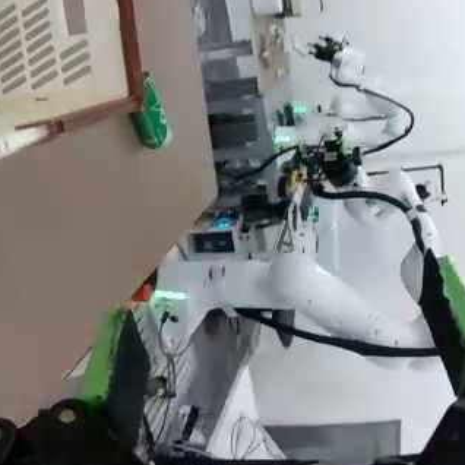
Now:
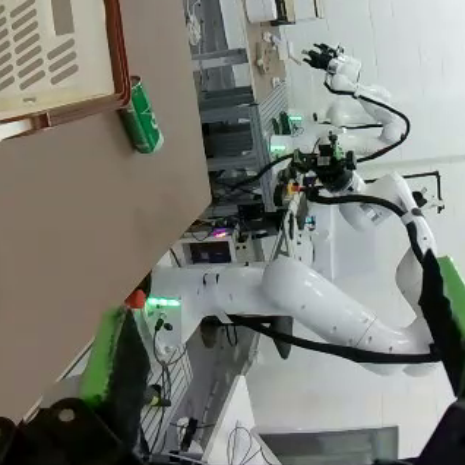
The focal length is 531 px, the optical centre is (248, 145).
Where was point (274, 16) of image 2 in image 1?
[279, 9]
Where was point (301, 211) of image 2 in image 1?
[305, 202]
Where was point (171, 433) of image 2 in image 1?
[175, 423]
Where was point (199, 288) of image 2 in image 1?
[205, 282]
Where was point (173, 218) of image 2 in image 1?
[179, 213]
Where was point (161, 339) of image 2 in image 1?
[167, 332]
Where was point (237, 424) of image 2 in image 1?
[241, 415]
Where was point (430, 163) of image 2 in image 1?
[434, 156]
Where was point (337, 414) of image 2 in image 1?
[337, 407]
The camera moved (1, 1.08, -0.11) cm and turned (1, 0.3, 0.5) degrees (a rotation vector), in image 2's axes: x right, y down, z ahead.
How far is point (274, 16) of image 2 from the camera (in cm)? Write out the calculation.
In image 1: (279, 9)
Lens distortion: small
Without the rotation = (279, 9) rotated by (-1, -0.3, -0.5) degrees = (275, 19)
Parallax in y = 19 − 16 = 3 px, too small to triangulate
Depth ≈ 277.0 cm
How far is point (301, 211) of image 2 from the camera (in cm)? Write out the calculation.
In image 1: (305, 202)
Lens distortion: small
Without the rotation = (305, 202) rotated by (-1, -0.3, -0.5) degrees = (303, 211)
Parallax in x = 303 − 301 = 2 px, too small to triangulate
Depth ≈ 328.6 cm
